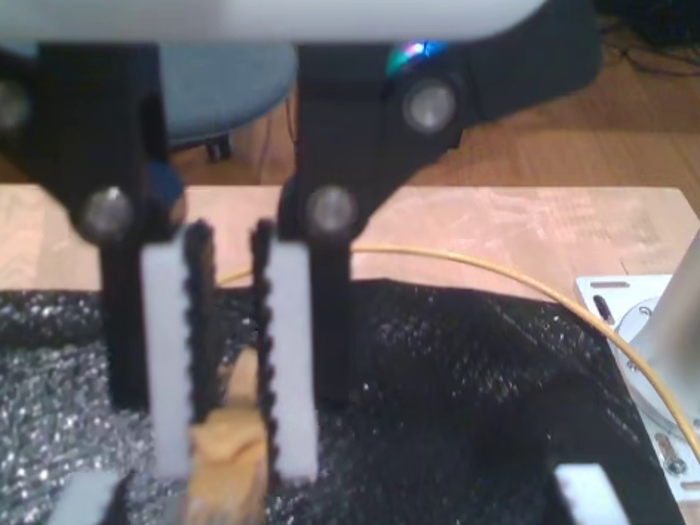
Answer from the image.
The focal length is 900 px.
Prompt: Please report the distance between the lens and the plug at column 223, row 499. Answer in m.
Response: 0.121

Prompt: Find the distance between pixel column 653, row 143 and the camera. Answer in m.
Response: 2.041

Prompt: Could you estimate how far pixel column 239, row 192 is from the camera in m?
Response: 0.680

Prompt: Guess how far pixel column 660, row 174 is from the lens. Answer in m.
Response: 1.965

